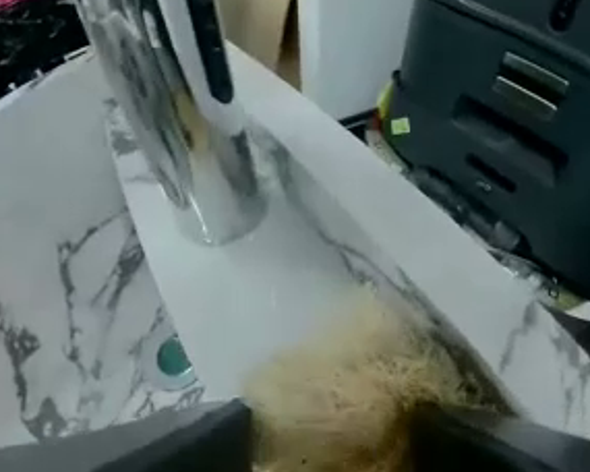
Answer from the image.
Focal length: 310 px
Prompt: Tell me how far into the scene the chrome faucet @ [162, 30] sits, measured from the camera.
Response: approx. 94 millimetres

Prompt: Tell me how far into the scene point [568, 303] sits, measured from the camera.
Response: approx. 446 millimetres

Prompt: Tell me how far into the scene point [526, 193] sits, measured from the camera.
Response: approx. 425 millimetres

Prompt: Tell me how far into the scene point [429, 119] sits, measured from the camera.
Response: approx. 531 millimetres

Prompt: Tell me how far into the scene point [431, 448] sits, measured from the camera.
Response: approx. 75 millimetres

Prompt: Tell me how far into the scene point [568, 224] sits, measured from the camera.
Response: approx. 384 millimetres

